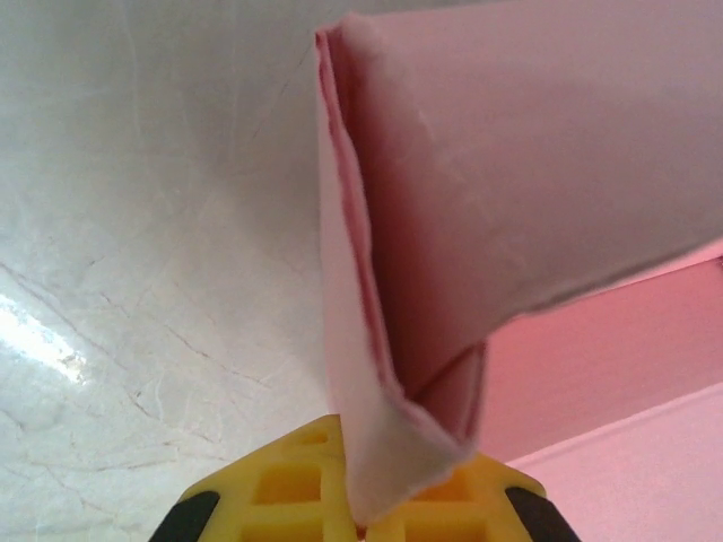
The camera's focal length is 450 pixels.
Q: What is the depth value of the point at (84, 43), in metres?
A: 0.073 metres.
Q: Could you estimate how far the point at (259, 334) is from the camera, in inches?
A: 5.0 inches.
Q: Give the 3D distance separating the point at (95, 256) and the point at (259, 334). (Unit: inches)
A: 1.9 inches.
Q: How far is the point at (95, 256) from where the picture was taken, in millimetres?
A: 93 millimetres.
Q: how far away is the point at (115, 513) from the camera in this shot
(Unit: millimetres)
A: 141 millimetres.
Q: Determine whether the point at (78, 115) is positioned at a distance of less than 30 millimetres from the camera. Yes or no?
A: No.
